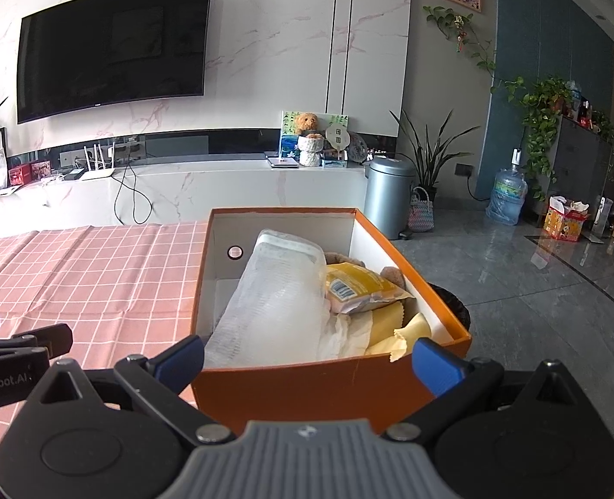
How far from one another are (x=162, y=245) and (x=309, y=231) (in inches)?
11.41

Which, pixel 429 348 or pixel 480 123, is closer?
pixel 429 348

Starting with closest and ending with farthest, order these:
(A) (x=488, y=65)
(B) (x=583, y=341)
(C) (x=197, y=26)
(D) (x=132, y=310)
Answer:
(D) (x=132, y=310) < (B) (x=583, y=341) < (C) (x=197, y=26) < (A) (x=488, y=65)

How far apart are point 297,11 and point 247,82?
0.508 metres

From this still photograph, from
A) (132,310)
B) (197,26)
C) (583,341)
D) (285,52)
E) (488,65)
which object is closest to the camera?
(132,310)

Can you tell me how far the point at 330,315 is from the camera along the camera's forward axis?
0.891 feet

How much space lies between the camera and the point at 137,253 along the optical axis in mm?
529

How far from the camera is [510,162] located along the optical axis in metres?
2.167

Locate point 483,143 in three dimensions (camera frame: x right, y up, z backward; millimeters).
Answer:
(1300, 799, -2051)

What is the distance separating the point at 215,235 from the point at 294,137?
1.449 m

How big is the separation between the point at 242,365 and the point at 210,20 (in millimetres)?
1809

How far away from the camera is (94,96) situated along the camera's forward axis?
1.305 meters

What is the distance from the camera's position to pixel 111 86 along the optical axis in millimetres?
1310

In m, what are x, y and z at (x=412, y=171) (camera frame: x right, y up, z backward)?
(0.524, 0.395, -1.529)

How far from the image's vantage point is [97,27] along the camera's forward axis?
3.696ft

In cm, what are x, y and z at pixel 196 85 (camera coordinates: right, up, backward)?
(-56.5, 84.0, -143.6)

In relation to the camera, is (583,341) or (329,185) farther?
(329,185)

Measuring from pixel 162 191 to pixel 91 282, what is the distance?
1.176 m

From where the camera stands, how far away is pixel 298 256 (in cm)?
28.3

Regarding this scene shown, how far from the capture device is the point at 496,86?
1.842 metres

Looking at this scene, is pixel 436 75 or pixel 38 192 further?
pixel 436 75

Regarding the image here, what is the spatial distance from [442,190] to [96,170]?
224.2 centimetres

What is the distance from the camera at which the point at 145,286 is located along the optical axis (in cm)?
44.3
